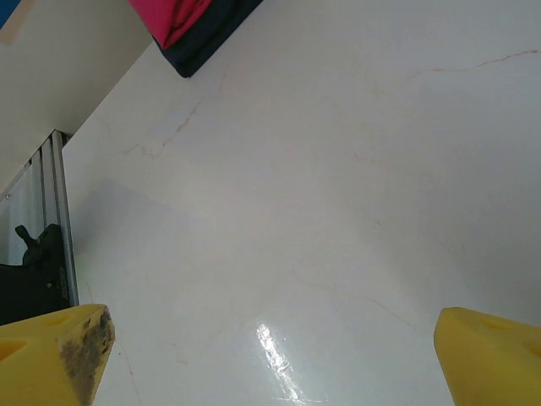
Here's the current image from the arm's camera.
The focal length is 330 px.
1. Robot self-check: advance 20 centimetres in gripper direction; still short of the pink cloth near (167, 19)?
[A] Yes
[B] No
A
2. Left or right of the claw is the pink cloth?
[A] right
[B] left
B
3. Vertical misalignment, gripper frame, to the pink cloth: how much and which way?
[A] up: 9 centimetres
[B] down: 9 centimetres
A
